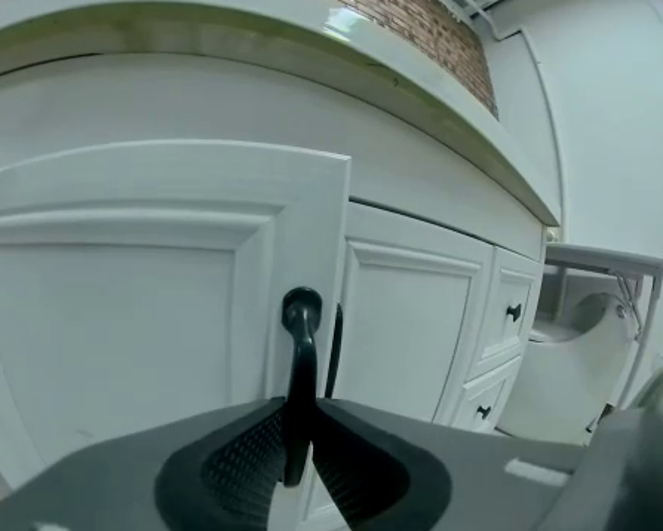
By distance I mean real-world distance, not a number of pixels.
the spot at pixel (398, 177)–the spot at pixel (157, 128) distance:
20 cm
can see the part-open cabinet door:
yes
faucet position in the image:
not in the image
